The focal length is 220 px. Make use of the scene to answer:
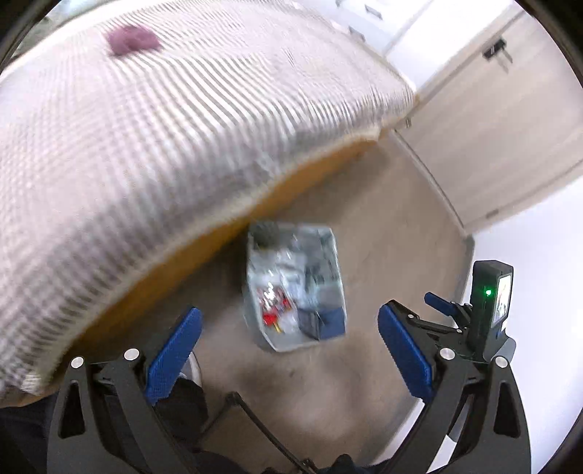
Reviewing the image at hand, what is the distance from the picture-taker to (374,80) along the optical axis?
0.350 meters

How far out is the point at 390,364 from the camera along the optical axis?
0.673 meters

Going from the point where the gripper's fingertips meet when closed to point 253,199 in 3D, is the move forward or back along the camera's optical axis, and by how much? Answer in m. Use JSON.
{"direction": "forward", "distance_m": 0.093}

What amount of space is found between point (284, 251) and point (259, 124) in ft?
1.311

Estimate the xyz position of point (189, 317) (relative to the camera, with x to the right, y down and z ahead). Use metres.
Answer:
(-0.046, 0.033, 0.092)

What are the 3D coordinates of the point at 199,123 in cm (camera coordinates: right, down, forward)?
(-7.5, -10.3, 15.8)

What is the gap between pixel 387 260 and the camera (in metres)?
0.803

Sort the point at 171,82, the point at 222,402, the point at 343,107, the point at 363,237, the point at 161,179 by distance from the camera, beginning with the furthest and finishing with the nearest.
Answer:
the point at 363,237 → the point at 222,402 → the point at 343,107 → the point at 171,82 → the point at 161,179

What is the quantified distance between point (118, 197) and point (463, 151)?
142.3 centimetres

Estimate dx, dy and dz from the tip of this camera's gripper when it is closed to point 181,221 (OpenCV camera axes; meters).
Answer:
(-0.085, -0.054, 0.032)

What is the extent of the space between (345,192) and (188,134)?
0.751 m

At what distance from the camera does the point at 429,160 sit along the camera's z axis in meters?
1.094

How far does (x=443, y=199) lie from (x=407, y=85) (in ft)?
3.251

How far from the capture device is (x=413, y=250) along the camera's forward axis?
0.885 meters

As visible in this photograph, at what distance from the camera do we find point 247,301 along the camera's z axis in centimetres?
56.2

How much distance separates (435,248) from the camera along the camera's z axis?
0.967 m

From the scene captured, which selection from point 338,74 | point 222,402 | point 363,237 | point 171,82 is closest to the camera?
point 171,82

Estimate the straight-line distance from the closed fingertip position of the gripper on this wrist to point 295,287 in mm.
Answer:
453

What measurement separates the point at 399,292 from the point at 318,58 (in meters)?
0.802

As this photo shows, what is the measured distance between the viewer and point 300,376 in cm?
56.0

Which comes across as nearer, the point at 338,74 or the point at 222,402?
the point at 338,74

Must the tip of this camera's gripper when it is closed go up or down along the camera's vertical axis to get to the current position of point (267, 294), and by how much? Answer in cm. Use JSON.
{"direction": "down", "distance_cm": 8.7}

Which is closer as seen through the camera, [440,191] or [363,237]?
[363,237]

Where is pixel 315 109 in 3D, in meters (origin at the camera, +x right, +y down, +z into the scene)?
(0.032, -0.160, 0.228)

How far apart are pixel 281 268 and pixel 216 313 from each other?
204 millimetres

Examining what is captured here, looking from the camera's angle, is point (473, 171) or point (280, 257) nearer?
point (280, 257)

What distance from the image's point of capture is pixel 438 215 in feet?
3.544
